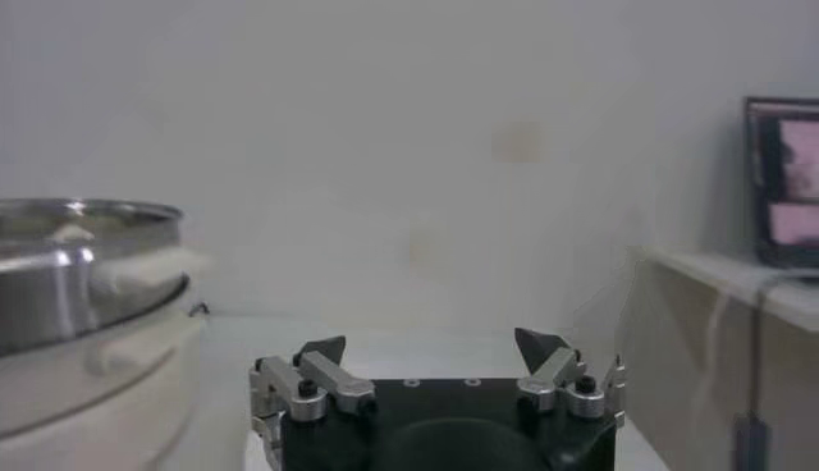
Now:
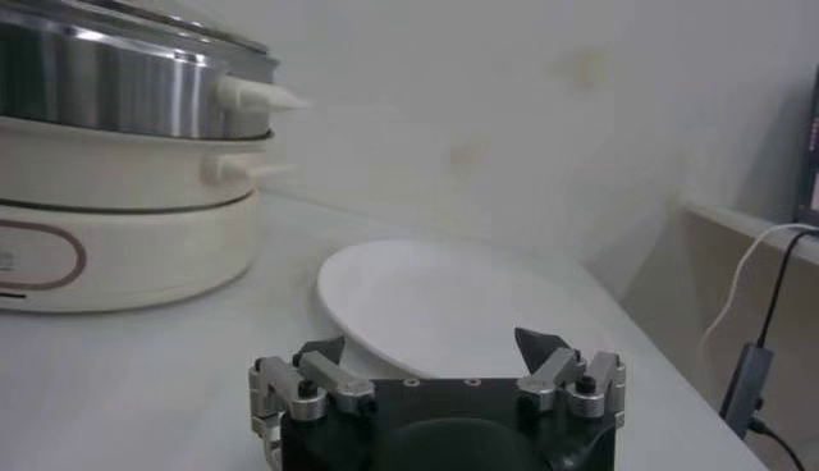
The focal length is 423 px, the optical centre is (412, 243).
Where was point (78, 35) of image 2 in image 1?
out of view
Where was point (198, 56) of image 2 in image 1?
[64, 255]
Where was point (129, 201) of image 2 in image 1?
out of view
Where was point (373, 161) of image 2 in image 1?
[323, 268]
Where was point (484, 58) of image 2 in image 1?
[414, 150]
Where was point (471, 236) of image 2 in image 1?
[438, 325]
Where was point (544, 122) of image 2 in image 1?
[487, 200]
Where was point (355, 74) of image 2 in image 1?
[290, 187]
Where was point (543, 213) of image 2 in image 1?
[506, 289]
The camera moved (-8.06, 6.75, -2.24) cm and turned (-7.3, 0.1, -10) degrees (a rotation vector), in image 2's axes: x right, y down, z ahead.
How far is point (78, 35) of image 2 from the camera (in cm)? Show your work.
In image 1: out of view, so can't triangulate
Depth ≈ 26.3 cm
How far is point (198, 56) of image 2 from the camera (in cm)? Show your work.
In image 1: (64, 255)
Lens distortion: small
Without the rotation = (64, 255) rotated by (7.3, -0.1, 10) degrees = (66, 139)
Shift in x = 66 - 198 = -132 px
Pixels from centre = 66 - 412 = -346 px
Depth = (focal length × move right - pixels from centre × move ahead) / shift = (423 × (-8.06) - (-346) × (-2.24)) / (-132) = (-3409.38 - 775.04) / (-132) = -4184.42 / (-132) = 31.7 cm
